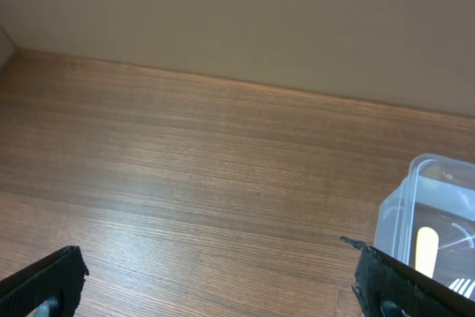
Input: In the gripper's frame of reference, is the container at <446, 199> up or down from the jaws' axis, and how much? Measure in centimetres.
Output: down by 11.3cm
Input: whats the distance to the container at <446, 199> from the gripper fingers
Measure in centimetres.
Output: around 34.8cm
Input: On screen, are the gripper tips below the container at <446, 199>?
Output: yes
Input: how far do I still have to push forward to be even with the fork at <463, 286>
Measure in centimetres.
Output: around 15.0cm
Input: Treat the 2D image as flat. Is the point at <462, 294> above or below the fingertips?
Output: below
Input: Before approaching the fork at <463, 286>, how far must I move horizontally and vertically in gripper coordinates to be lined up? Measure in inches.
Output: right by 10.6in and down by 7.6in
